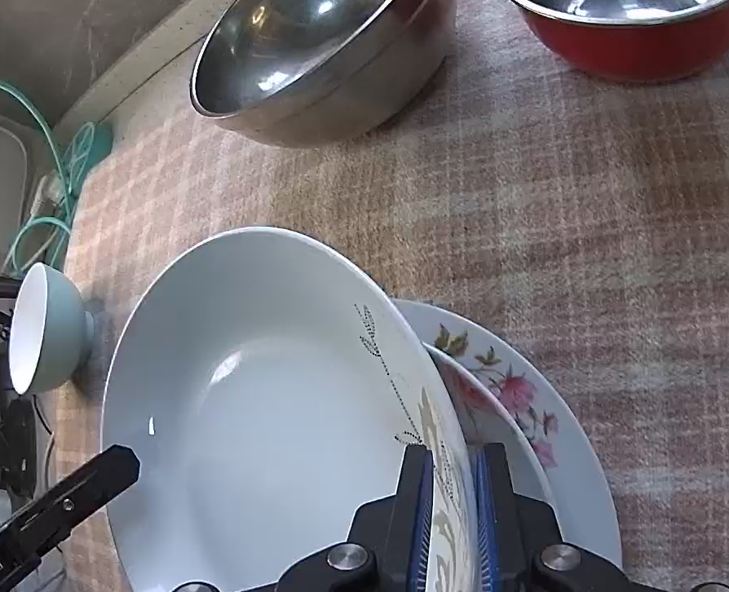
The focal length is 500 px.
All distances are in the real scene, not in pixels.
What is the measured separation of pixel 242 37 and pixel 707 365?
0.286 metres

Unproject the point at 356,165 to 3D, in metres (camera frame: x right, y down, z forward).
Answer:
(-0.005, -0.068, 0.257)

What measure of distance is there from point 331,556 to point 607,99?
0.666 feet

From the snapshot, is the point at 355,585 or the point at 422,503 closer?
the point at 355,585

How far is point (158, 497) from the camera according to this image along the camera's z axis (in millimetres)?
201

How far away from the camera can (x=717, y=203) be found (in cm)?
15.4

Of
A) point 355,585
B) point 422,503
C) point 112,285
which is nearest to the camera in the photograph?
point 355,585

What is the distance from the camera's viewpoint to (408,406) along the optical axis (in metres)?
0.145

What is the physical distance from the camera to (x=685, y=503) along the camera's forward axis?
0.456 feet

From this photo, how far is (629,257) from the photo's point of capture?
0.170 metres

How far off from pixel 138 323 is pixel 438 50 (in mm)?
176

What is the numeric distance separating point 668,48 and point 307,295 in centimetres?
15.4

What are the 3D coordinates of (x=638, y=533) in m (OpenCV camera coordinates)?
(0.095, 0.085, 0.146)

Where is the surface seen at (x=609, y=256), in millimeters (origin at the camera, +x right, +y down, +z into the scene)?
(92, -16, 175)

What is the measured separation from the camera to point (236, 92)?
9.97 inches

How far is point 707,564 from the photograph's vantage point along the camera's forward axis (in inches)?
5.06

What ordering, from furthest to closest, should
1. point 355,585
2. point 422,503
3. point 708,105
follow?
point 708,105
point 422,503
point 355,585

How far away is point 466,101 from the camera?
22.7 centimetres

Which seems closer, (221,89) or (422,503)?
(422,503)

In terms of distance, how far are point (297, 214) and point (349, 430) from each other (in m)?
0.144

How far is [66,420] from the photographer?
16.02 inches

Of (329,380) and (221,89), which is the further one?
(221,89)

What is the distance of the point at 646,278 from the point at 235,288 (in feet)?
0.504
